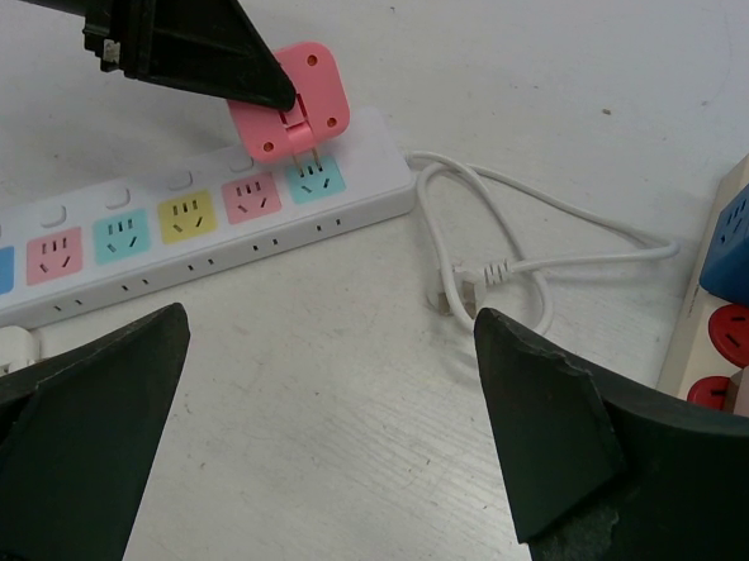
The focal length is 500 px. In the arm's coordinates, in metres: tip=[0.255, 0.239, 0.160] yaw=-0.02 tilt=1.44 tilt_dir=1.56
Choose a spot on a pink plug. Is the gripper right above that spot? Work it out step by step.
Pink plug: pixel (275, 136)
Spot straight below the gripper: (360, 432)
Gap right in the image ≈ -0.043 m
Gap up in the image ≈ 0.146 m
Image right, in the arm's axes = (cos(yaw), sin(yaw)) = (cos(-0.02), sin(-0.02)) = (1.000, -0.020)
Image up, in the arm's axes = (-sin(yaw), cos(yaw)) = (0.020, 1.000)
Move = gap right * image right + gap up * image up = -0.043 * (1.000, -0.020) + 0.146 * (0.020, 1.000) = (-0.040, 0.147) m
Goal = tip + move = (0.255, 0.239) + (-0.040, 0.147) = (0.215, 0.386) m
Distance to move = sqrt((-0.040)^2 + 0.147^2) = 0.152 m
Lined up (within 0.02 m)? 0.152 >= 0.02, so no
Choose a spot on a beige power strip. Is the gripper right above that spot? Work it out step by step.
Beige power strip: pixel (695, 359)
Spot straight below the gripper: (360, 432)
Gap right in the image ≈ 0.173 m
Gap up in the image ≈ 0.027 m
Image right, in the arm's axes = (cos(yaw), sin(yaw)) = (cos(-0.02), sin(-0.02)) = (1.000, -0.020)
Image up, in the arm's axes = (-sin(yaw), cos(yaw)) = (0.020, 1.000)
Move = gap right * image right + gap up * image up = 0.173 * (1.000, -0.020) + 0.027 * (0.020, 1.000) = (0.174, 0.024) m
Goal = tip + move = (0.255, 0.239) + (0.174, 0.024) = (0.429, 0.263) m
Distance to move = sqrt(0.174^2 + 0.024^2) = 0.176 m
Lined up (within 0.02 m)? 0.176 >= 0.02, so no
